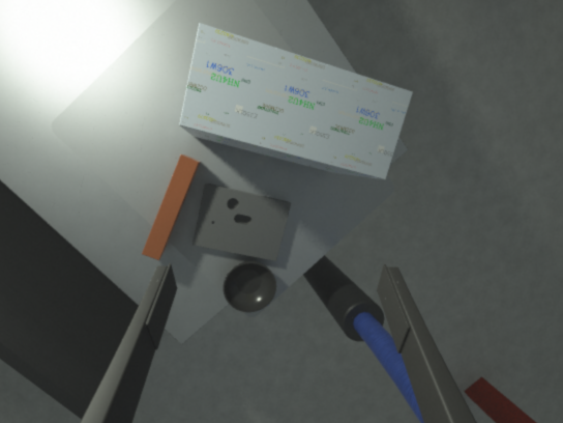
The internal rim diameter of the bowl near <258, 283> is 3.7 inches.
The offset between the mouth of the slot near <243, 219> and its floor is 0.7 inches.
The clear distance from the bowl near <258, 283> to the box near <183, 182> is 4.6 inches.
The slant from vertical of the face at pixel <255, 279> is 89 degrees.
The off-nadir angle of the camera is 15 degrees.
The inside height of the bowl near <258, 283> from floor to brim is 1.1 inches.
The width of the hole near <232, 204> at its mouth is 0.8 inches.
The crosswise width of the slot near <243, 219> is 0.7 inches.
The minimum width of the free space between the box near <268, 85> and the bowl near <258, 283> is 7.4 inches.
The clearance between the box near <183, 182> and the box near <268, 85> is 1.3 inches.
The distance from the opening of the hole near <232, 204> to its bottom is 0.5 inches.
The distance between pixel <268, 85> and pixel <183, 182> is 8.7 inches.
